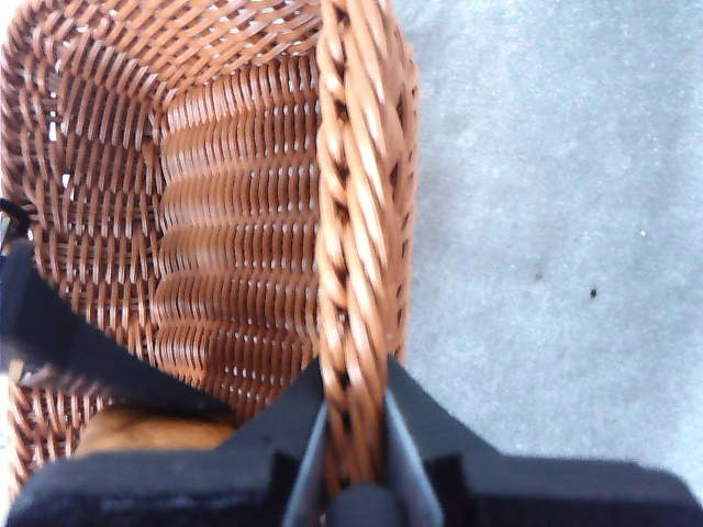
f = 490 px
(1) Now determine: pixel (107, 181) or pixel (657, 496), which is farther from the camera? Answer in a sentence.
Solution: It's pixel (107, 181).
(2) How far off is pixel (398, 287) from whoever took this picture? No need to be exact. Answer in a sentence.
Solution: Pixel (398, 287) sits about 116 mm away.
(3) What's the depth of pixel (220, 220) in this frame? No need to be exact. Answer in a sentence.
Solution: I'd estimate 220 mm.
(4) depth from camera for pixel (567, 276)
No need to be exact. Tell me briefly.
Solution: Around 225 mm.
